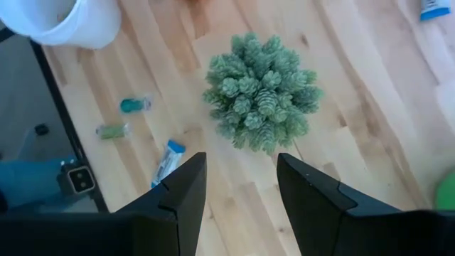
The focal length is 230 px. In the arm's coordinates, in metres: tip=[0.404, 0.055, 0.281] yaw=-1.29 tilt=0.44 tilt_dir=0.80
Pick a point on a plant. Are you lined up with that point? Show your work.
Plant: at (263, 93)
Where the gripper would land: (267, 145)
Gap right in the picture ≈ -0.003 m
Gap up in the picture ≈ 0.058 m
Picture right, in the arm's axes = (cos(yaw), sin(yaw)) = (cos(-1.29), sin(-1.29)) = (0.277, -0.961)
Picture up, in the arm's axes = (-sin(yaw), cos(yaw)) = (0.961, 0.277)
Move = gap right * picture right + gap up * picture up = -0.003 * (0.277, -0.961) + 0.058 * (0.961, 0.277) = (0.055, 0.019) m
New position = tip + move = (0.404, 0.055) + (0.055, 0.019) = (0.459, 0.074) m
Distance to move = sqrt(0.055^2 + 0.019^2) = 0.058 m
Lined up (within 0.02 m)? 0.058 >= 0.02, so no
